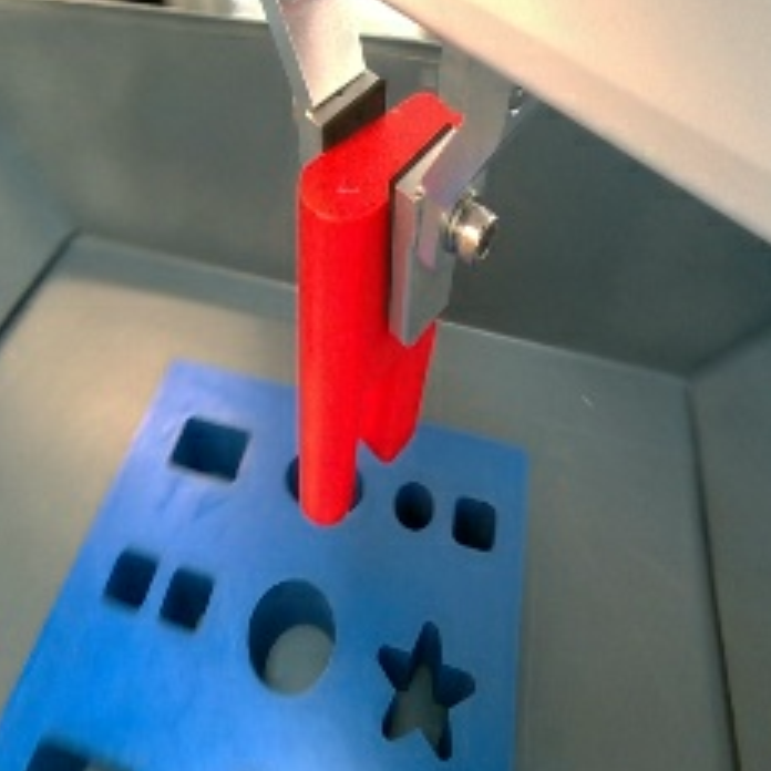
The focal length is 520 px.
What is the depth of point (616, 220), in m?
0.349
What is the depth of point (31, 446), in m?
0.371
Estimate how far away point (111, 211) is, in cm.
46.4
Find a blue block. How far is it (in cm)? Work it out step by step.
Position in the image: (184, 649)
Opposite edges: (65, 586), (517, 607)
Size in the image = sqrt((517 - 65)^2 + (607 - 586)^2) = 452 px
Physical size: about 23.0 cm
Depth = focal length * physical size / size in the image = 520 * 23.0 / 452 = 26.5 cm
